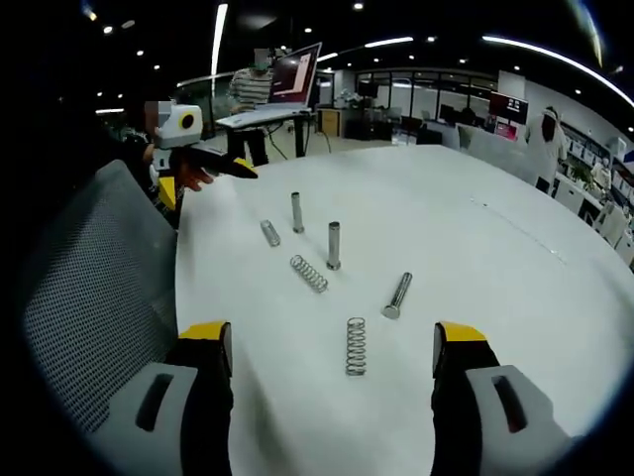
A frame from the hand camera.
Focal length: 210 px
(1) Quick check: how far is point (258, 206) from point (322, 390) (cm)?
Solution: 32.1 centimeters
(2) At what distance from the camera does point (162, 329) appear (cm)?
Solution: 17.0 centimeters
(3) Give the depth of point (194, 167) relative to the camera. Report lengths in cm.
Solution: 28.5 centimeters
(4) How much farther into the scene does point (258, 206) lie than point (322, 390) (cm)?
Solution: 24.3 centimeters
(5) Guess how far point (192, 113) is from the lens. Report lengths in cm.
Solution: 22.3 centimeters
